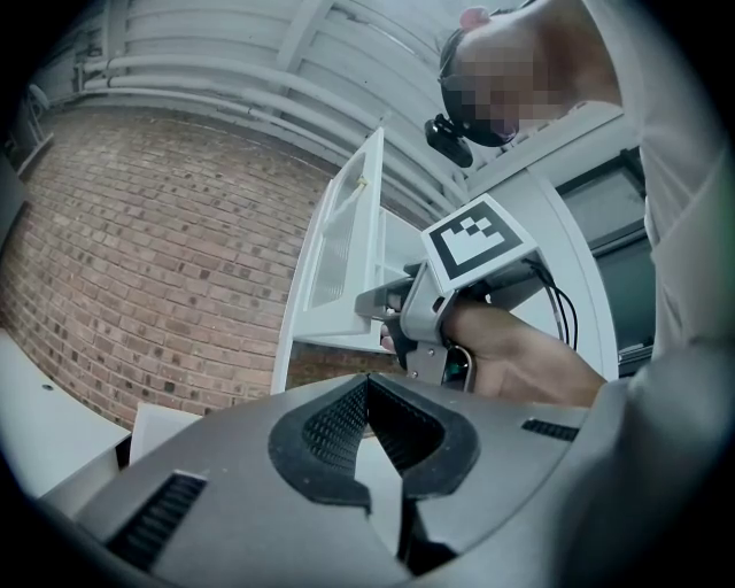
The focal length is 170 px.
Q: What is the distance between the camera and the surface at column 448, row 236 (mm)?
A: 117 mm
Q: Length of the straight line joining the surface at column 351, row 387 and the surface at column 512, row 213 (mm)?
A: 1807 mm
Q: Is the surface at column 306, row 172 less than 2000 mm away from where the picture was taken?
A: Yes
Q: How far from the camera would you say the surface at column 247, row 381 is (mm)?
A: 564 mm
